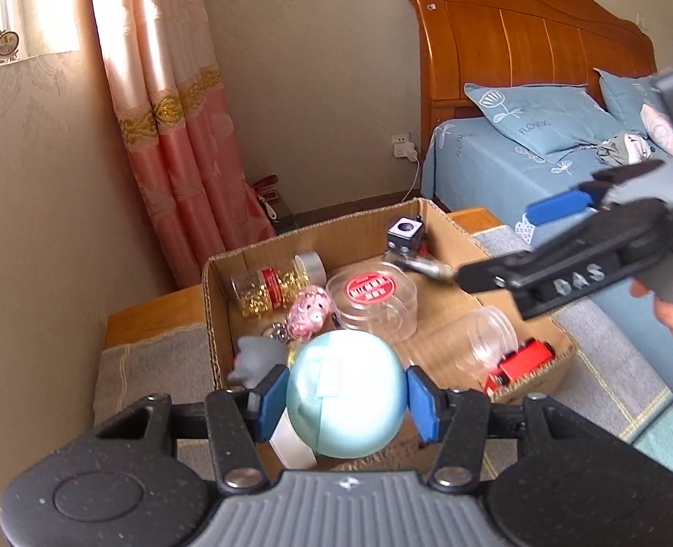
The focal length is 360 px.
**Which one's nearer, the cardboard box at <449, 225> or the bed at <496, 168>? Return JSON.**
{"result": "cardboard box"}

**What's the z-distance of the grey blanket at <152, 374> from the camera in cm? Return JSON.**
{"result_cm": 32.5}

**Looking at this photo, what's the depth of pixel <509, 255> in cm? Return JSON.**
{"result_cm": 16.3}

**Say which is nearer to the lens: pixel <463, 374> or pixel <607, 136>. Return JSON.**
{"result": "pixel <463, 374>"}

**Guess how far pixel <562, 17> is from the lens. (in cm) Return JSON.**
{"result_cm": 104.5}

**Guess how far pixel <97, 122> is from the lens. (in cm) Return JSON.**
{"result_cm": 47.2}

